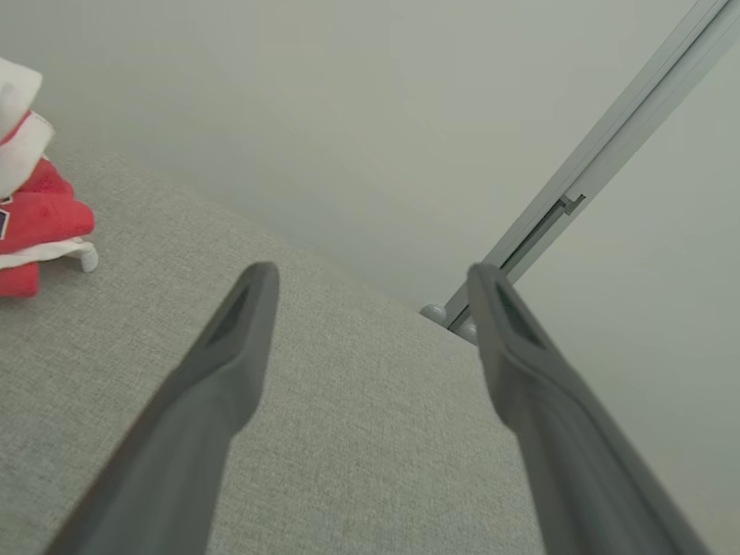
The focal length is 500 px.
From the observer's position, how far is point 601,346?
0.79 metres

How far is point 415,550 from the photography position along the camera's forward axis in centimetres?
26.1

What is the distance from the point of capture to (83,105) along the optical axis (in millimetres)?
683

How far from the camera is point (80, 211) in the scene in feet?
0.87

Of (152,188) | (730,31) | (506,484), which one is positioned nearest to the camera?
(506,484)

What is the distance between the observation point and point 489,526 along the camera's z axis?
11.80 inches

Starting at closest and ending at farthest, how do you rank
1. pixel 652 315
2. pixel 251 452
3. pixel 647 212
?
pixel 251 452 → pixel 647 212 → pixel 652 315

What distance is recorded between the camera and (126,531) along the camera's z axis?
2.34 inches

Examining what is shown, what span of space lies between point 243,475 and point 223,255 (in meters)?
0.17

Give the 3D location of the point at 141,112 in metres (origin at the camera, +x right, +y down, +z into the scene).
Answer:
(-0.314, -0.225, 0.679)

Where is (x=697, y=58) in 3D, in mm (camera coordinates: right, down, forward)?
(404, -269, 579)

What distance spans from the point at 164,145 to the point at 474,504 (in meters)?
0.62

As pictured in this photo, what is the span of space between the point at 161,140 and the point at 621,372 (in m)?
0.79

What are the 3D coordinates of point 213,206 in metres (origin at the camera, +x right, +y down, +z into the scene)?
(-0.132, -0.060, 0.425)

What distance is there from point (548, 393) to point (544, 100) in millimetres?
630

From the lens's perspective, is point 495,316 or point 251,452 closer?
point 495,316

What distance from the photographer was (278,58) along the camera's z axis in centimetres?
62.8

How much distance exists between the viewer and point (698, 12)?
0.56m

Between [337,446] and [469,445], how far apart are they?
0.11 metres

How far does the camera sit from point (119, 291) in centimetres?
28.7

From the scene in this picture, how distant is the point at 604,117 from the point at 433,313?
370 millimetres

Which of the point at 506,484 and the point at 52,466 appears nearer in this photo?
the point at 52,466

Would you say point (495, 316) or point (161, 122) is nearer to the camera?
point (495, 316)
